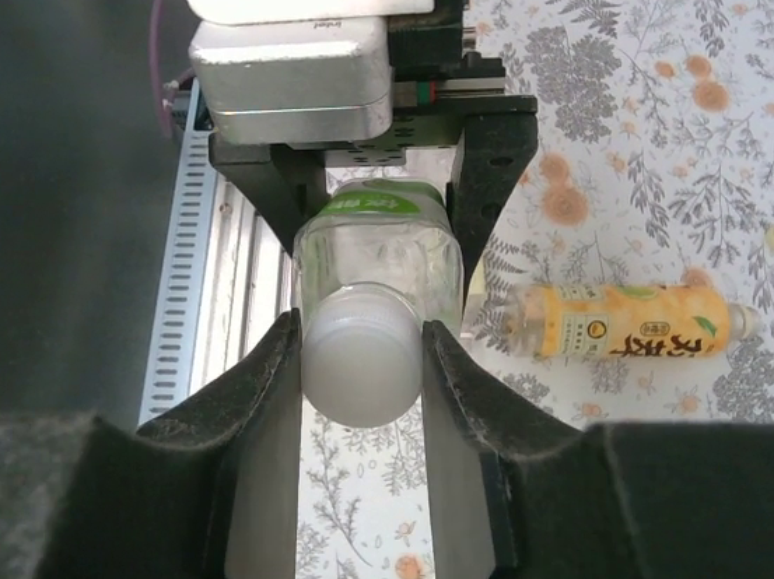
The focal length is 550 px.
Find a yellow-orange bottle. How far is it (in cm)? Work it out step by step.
Pixel: (553, 320)
Opposite edges: (504, 321), (759, 321)
Apparent size = 759 - 504 = 255 px
Physical size ≈ 21.6 cm
Depth = focal length * physical size / apparent size = 550 * 21.6 / 255 = 46.6 cm
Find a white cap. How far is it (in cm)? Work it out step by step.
Pixel: (363, 360)
Opposite edges: (361, 286), (361, 427)
Apparent size = 427 - 286 = 141 px
Physical size ≈ 3.6 cm
Depth = focal length * physical size / apparent size = 550 * 3.6 / 141 = 14.0 cm
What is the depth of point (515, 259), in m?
0.527
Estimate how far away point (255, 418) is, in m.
0.081
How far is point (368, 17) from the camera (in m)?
0.113
